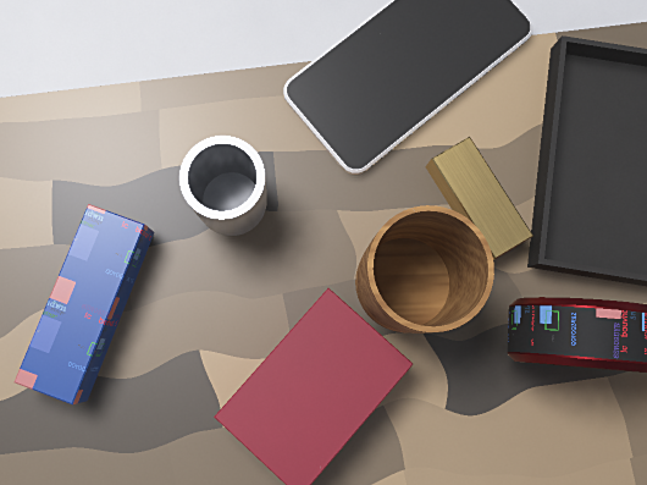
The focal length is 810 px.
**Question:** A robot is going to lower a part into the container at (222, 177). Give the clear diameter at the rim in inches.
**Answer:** 1.5 inches.

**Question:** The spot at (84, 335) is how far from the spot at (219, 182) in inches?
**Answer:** 4.8 inches.

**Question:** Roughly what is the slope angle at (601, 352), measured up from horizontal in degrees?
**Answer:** 11 deg.

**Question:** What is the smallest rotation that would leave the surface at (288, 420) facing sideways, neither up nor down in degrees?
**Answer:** 90 deg.

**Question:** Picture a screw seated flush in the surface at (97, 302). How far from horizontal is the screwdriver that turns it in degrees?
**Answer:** 90 deg.

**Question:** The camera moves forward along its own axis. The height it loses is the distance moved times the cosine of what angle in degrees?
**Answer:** 8 deg.

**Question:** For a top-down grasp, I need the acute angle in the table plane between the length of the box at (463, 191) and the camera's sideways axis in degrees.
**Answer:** 59 deg.

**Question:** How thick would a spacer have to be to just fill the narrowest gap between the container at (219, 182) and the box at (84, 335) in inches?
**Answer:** 1.1 inches.

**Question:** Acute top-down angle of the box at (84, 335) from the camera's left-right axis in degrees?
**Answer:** 70 deg.

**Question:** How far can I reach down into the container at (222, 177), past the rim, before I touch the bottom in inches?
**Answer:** 2.8 inches.

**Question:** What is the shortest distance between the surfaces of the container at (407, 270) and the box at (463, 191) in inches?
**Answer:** 0.8 inches.

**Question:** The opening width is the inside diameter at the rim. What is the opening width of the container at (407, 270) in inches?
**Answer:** 2.3 inches.

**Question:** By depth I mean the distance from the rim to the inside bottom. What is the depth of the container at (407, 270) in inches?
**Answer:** 3.6 inches.

